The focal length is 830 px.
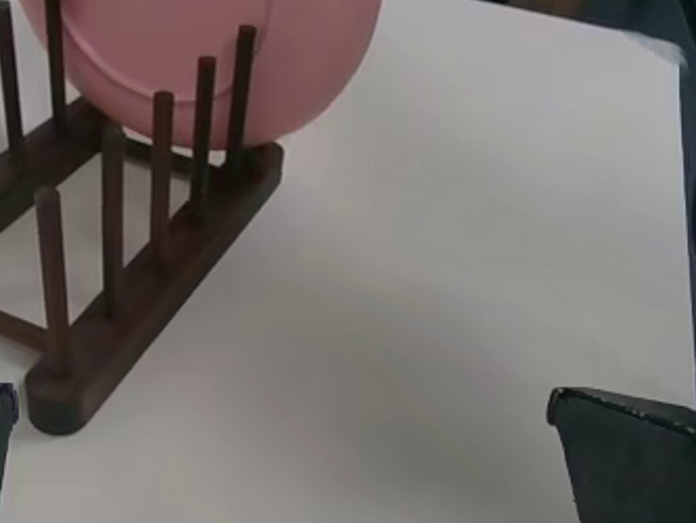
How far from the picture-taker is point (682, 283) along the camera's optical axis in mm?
415

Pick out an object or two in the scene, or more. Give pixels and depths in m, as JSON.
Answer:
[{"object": "rack", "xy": [53, 235], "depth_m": 0.235}]

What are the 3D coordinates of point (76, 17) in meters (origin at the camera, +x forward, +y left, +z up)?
(0.369, 0.123, 0.111)

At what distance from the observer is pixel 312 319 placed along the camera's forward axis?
0.345 meters

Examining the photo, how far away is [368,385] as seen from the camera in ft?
1.049

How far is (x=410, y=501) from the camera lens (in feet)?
0.914

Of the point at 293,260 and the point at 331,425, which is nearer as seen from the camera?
the point at 331,425

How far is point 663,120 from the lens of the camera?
55.9 cm

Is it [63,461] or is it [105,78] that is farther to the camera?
[105,78]

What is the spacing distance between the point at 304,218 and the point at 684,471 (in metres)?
0.328

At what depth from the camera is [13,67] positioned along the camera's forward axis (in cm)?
34.2

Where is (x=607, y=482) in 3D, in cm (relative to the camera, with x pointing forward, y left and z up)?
(9.6, -2.9, -2.5)

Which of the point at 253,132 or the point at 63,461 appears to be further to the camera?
the point at 253,132

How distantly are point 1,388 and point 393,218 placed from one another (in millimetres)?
327

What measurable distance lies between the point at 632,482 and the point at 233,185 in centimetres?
31.0

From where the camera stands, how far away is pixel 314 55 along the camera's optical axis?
0.351m

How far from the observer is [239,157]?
37.7cm
